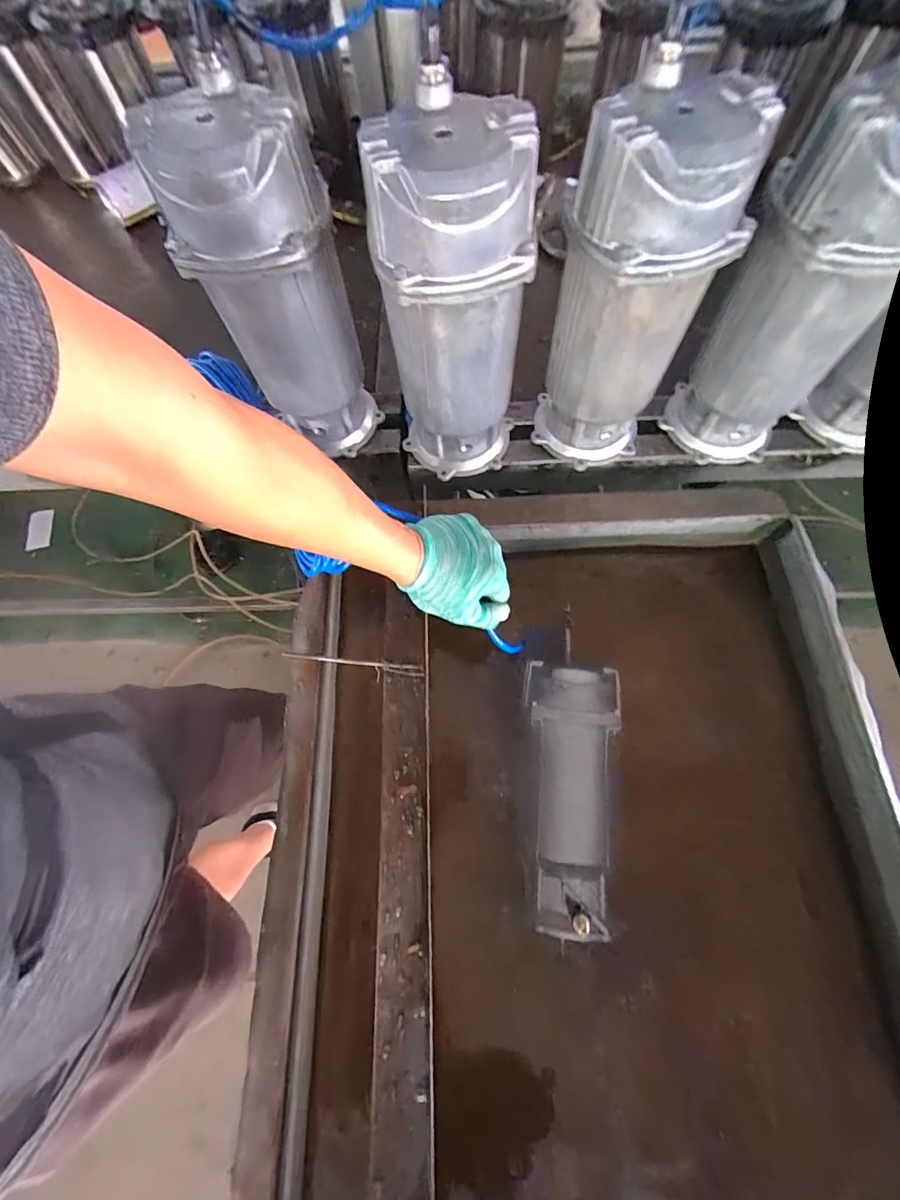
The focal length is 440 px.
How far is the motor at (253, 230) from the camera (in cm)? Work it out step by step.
Opposite edges: (197, 51), (345, 456)
Physical size: about 43.7 cm
Size in the image = sqrt((345 - 197)^2 + (456 - 51)^2) = 431 px
Depth = focal length * physical size / size in the image = 440 * 43.7 / 431 = 44.6 cm
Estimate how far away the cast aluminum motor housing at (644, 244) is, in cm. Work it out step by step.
Opposite edges: (672, 24), (561, 458)
Physical size: about 43.6 cm
Size in the image = sqrt((672 - 561)^2 + (458 - 24)^2) = 448 px
Depth = focal length * physical size / size in the image = 440 * 43.6 / 448 = 42.8 cm
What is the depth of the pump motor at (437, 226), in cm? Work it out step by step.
Opposite edges: (437, 27), (437, 476)
Physical size: about 44.2 cm
Size in the image = 476 - 27 = 449 px
Depth = focal length * physical size / size in the image = 440 * 44.2 / 449 = 43.3 cm
